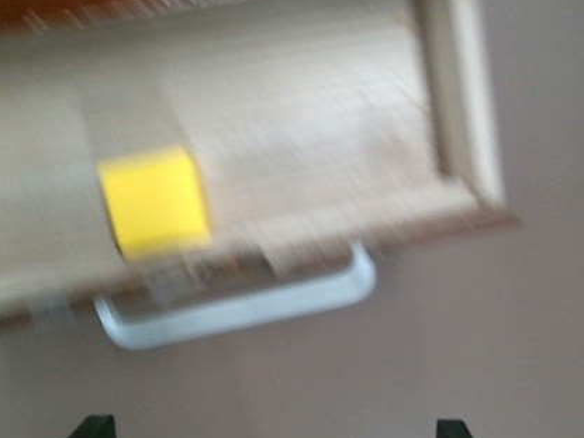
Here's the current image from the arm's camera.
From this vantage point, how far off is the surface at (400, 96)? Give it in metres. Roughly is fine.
It's about 0.36 m away.
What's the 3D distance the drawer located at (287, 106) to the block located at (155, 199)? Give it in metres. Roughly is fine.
I get 0.10 m.
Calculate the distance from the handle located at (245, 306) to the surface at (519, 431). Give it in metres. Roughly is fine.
Looks like 0.35 m.
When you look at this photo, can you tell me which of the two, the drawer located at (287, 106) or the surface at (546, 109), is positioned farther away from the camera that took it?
The farther one is the surface at (546, 109).
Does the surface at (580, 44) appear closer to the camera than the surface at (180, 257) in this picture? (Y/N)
N
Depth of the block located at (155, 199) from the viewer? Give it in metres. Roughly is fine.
It's roughly 0.32 m from the lens.
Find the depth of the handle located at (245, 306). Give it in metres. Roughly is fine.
The depth is 0.34 m.
